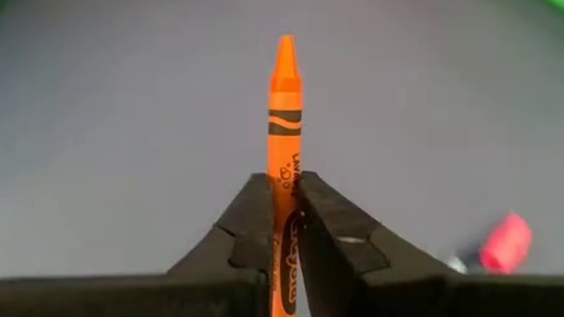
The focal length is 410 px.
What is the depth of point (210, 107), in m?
0.20
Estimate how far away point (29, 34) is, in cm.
23.8
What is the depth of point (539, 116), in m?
0.18
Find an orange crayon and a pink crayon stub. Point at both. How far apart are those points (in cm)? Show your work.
Orange crayon: at (287, 81), depth ≈ 10.1 cm
Pink crayon stub: at (504, 252), depth ≈ 15.7 cm
Difference in the image plane ≈ 10.8 cm
Depth difference = 15.7 − 10.1 = 5.6 cm
Total distance = √(difference in the image plane² + depth difference²) = √(10.8² + 5.6²) = 12.2 cm
